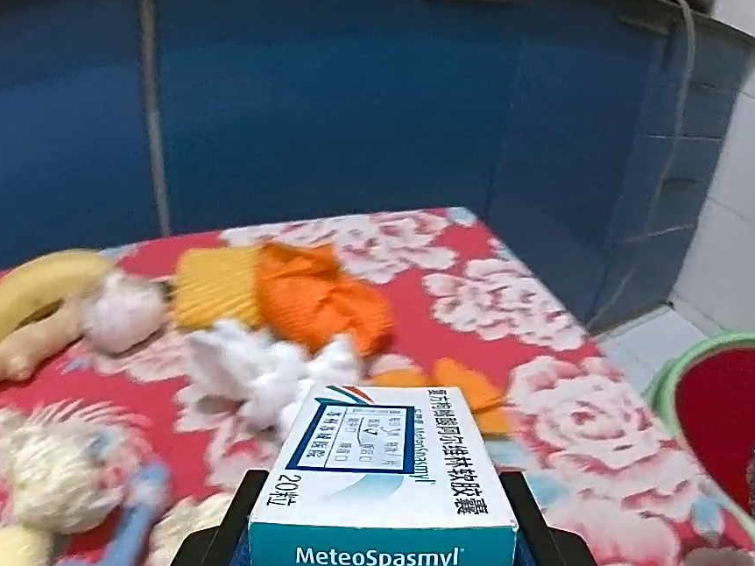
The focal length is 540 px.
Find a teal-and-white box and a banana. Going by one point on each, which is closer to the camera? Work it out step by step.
Teal-and-white box: at (379, 505), depth ≈ 9.6 cm
Banana: at (48, 280), depth ≈ 31.0 cm
Compare the depths: 9.6 < 31.0
Answer: teal-and-white box
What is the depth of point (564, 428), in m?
0.280
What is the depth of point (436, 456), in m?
0.119
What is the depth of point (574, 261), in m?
0.999
